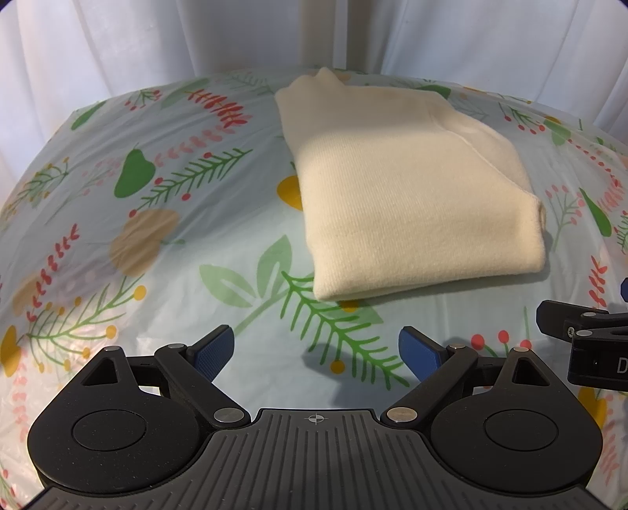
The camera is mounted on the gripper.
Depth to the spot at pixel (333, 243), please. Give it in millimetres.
From the viewpoint of this photo, the spot at pixel (333, 243) is 192 millimetres away.
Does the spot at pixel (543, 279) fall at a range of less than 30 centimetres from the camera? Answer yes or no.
Yes.
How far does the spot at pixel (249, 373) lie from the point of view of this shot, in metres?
Looking through the camera, the spot at pixel (249, 373) is about 0.185 metres away.
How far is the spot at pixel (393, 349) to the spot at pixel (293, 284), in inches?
Between the spot at pixel (393, 349) and the spot at pixel (293, 284), the distance is 3.5 inches.
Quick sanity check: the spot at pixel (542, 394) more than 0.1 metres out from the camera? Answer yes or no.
No.
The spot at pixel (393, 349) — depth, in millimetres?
Looking through the camera, the spot at pixel (393, 349) is about 194 millimetres away.
